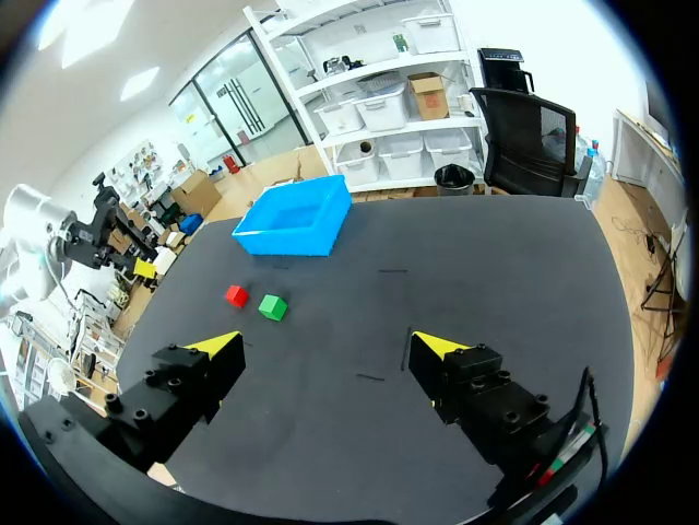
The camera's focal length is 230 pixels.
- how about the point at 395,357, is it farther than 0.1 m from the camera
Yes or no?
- Yes.
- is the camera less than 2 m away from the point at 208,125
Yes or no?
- No.
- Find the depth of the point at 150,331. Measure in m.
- Relative to the camera, the point at 150,331 sits at a depth of 0.49 m.
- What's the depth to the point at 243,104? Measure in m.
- In this image, the depth of the point at 243,104 is roughly 3.01 m.
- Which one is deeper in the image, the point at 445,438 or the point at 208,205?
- Out of the point at 208,205 and the point at 445,438, the one further from the camera is the point at 208,205.
